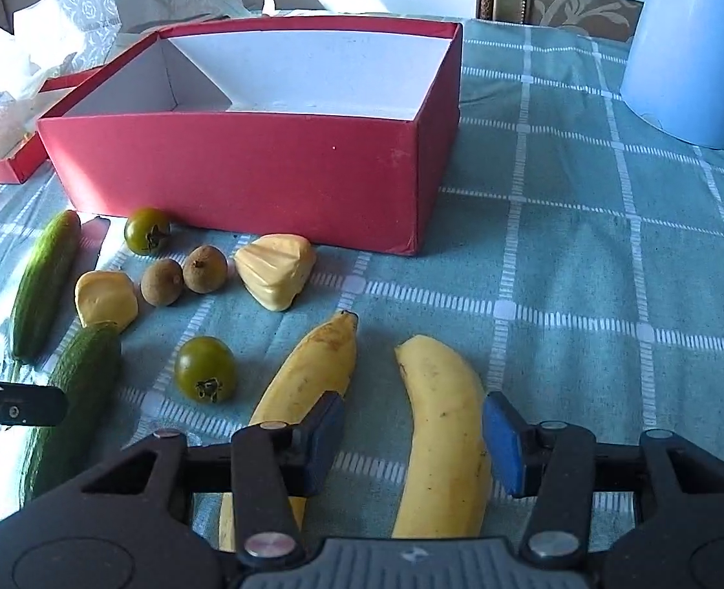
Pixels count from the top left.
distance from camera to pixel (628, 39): 59.2 cm
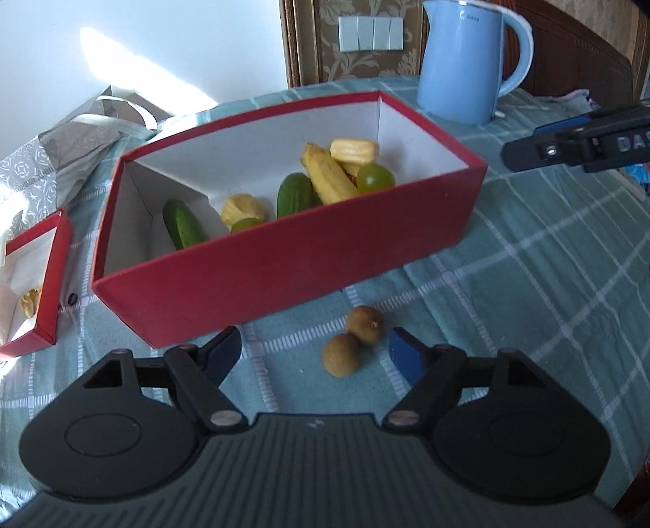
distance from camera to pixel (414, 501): 3.6 cm
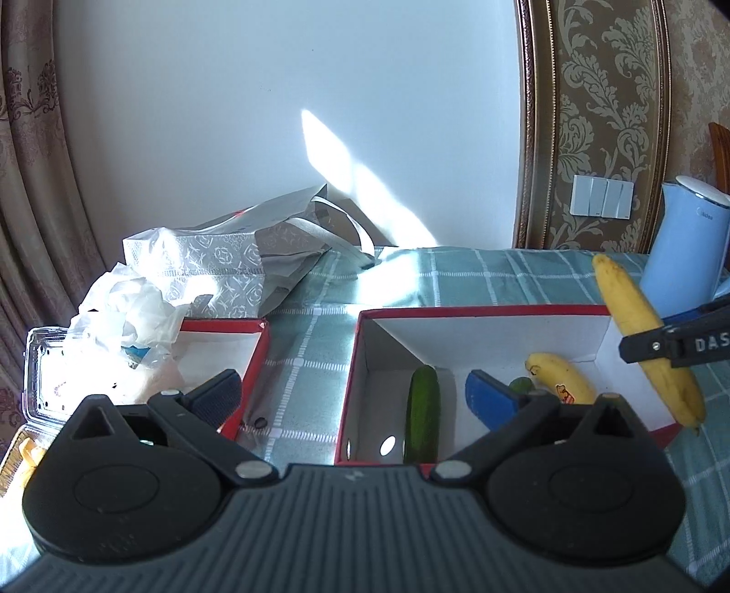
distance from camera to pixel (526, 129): 53.3 cm
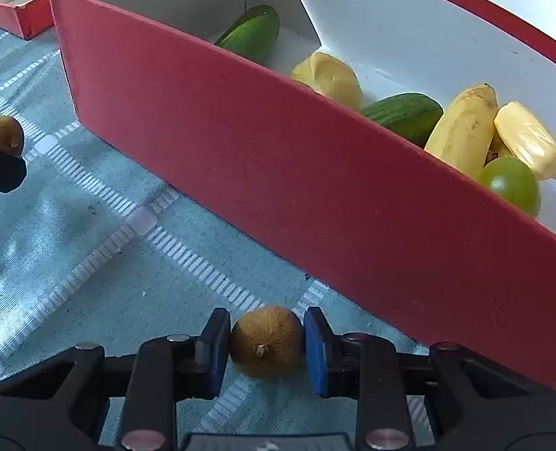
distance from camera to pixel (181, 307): 18.1 cm
